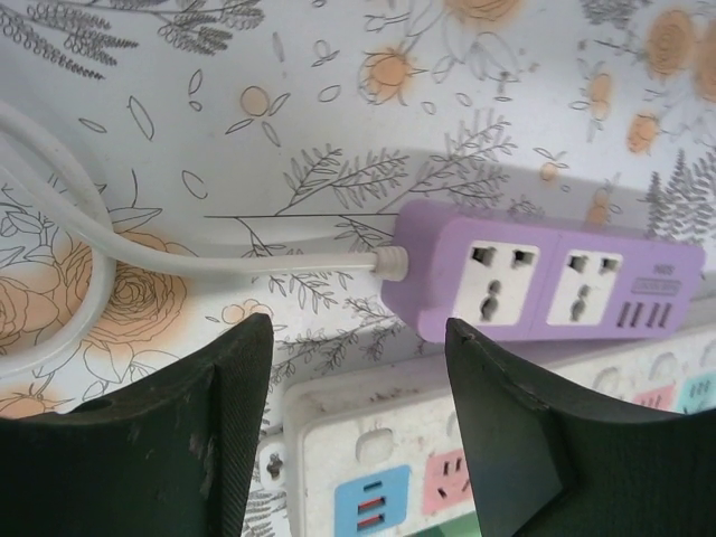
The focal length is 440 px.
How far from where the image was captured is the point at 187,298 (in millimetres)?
157

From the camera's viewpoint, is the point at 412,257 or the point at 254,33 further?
the point at 412,257

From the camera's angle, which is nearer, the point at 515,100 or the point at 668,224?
the point at 515,100

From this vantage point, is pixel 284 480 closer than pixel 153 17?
No

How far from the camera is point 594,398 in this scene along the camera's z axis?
7.9 centimetres

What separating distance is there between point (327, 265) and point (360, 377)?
5.6cm

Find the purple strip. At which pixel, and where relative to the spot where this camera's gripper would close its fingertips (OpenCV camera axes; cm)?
(537, 281), offset (7.3, -1.4, 2.6)

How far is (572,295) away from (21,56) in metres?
0.207

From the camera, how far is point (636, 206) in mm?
227

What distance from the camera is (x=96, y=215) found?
130 mm

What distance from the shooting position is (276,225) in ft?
0.525

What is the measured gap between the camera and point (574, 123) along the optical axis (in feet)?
0.638

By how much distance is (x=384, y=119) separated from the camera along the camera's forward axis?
161 millimetres

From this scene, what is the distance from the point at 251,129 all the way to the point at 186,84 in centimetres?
2.3

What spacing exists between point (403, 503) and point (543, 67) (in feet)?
0.640

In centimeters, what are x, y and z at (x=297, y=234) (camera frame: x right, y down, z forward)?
(-2.1, -1.3, 16.4)

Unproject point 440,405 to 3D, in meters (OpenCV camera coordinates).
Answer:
(0.035, 0.056, 0.179)

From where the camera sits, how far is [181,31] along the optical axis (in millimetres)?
130

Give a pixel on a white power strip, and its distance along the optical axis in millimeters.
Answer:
(380, 449), 172 millimeters
